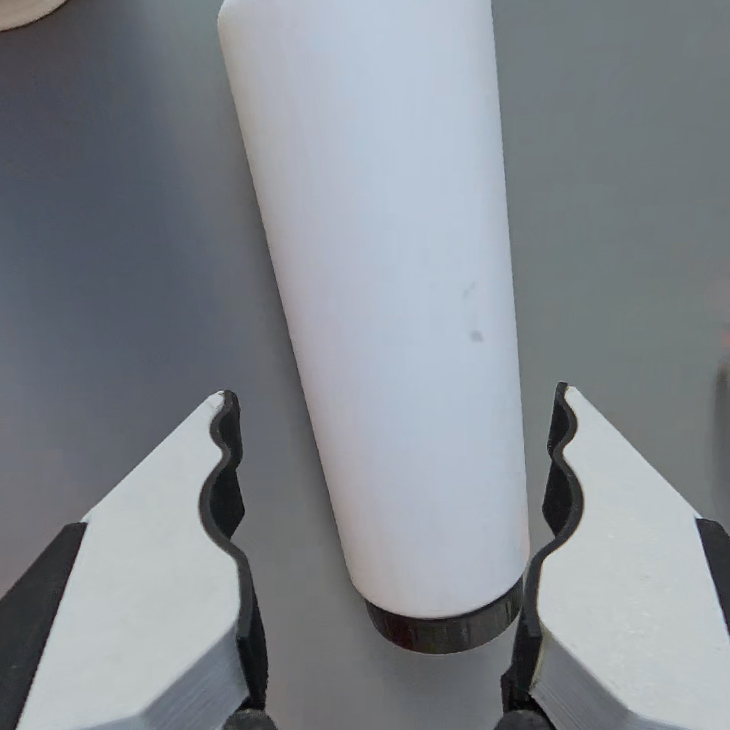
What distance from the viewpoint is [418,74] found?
137 mm

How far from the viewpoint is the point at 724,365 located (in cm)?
26.4

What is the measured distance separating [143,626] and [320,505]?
161 millimetres

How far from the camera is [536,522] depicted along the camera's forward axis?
25.9 centimetres

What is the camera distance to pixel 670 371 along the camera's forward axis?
0.257 meters

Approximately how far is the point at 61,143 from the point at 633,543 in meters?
0.194

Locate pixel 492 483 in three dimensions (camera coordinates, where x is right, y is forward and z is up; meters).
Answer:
(0.042, 0.167, -0.040)

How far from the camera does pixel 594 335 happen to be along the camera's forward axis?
0.794 feet

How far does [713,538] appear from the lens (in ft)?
0.256

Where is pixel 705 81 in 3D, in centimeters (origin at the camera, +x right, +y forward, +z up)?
(14.2, 22.8, 11.4)

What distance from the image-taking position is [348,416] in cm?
16.4

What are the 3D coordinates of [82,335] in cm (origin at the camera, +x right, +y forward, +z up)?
(-9.6, 19.3, 0.8)

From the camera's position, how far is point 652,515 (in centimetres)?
8.4

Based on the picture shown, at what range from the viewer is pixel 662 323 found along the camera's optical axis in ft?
0.817
